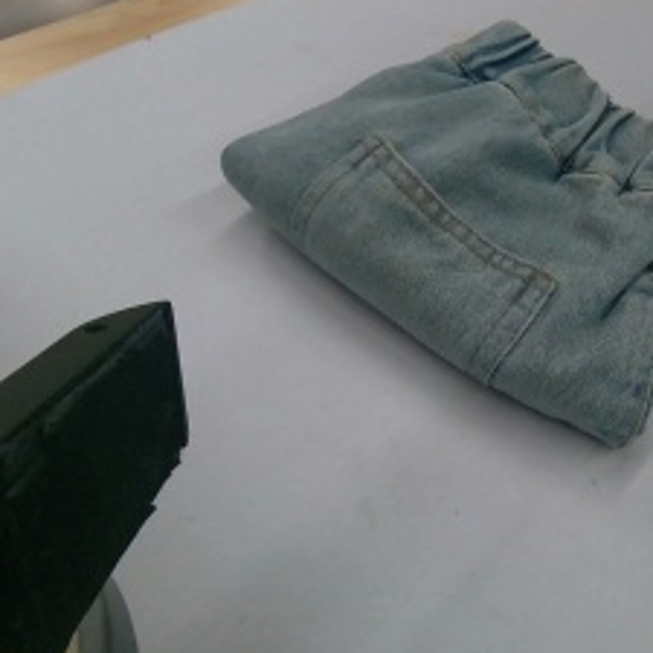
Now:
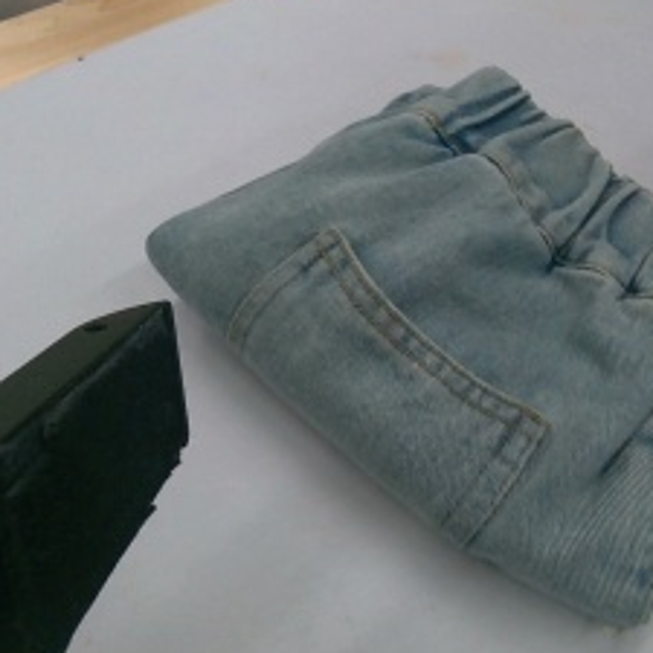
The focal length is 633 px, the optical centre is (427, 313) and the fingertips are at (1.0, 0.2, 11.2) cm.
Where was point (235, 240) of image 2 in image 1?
[297, 147]
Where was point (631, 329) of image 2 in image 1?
[627, 214]
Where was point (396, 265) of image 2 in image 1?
[429, 161]
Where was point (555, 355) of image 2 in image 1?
[564, 236]
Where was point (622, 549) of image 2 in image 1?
[620, 368]
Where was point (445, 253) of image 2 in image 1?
[470, 152]
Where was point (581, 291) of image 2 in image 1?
[585, 190]
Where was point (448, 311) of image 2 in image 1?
[473, 201]
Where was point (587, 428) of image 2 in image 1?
[590, 281]
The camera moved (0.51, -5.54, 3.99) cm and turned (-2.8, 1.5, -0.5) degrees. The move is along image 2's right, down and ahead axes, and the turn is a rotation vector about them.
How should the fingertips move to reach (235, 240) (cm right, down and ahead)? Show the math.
Match in image 1: (297, 147)
Lens distortion: small
Corrected for the turn = (297, 147) rotated by (2.8, -1.5, 0.5) degrees = (279, 111)
Parallax in y = 111 - 240 = -129 px
Pixels from centre = 111 - 313 = -202 px
Depth = (focal length × move down - pixels from centre × move ahead) / parallax = (633 × (-5.54) - (-202) × 3.99) / (-129) = (-3506.82 - (-805.98)) / (-129) = -2700.84 / (-129) = 20.9 cm
Right of the camera = (x - centre x) × depth / focal length = (235 - 427) × 20.9 / 633 = -6.3 cm
Down from the camera = (y - centre y) × depth / focal length = (240 - 313) × 20.9 / 633 = -2.4 cm
From the fingertips = (right, down, depth) - fingertips = (-6.3, -2.4, 20.9) - (1.0, 0.2, 11.2) = (-7.3, -2.6, 9.7) cm
Would the fingertips close on that exact spot? no
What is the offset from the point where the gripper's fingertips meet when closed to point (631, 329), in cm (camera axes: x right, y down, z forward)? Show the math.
Match in image 1: (627, 214)
Lens distortion: small
Corrected for the turn = (627, 214) rotated by (2.8, -1.5, 0.5) degrees = (612, 185)
Parallax in y = 185 - 329 = -144 px
Pixels from centre = 185 - 313 = -128 px
Depth = (focal length × move down - pixels from centre × move ahead) / parallax = (633 × (-5.54) - (-128) × 3.99) / (-144) = (-3506.82 - (-510.72)) / (-144) = -2996.1 / (-144) = 20.8 cm
Right of the camera = (x - centre x) × depth / focal length = (631 - 427) × 20.8 / 633 = 6.7 cm
Down from the camera = (y - centre y) × depth / focal length = (329 - 313) × 20.8 / 633 = 0.5 cm
From the fingertips = (right, down, depth) - fingertips = (6.7, 0.5, 20.8) - (1.0, 0.2, 11.2) = (5.7, 0.3, 9.6) cm
Would the fingertips close on that exact spot? no
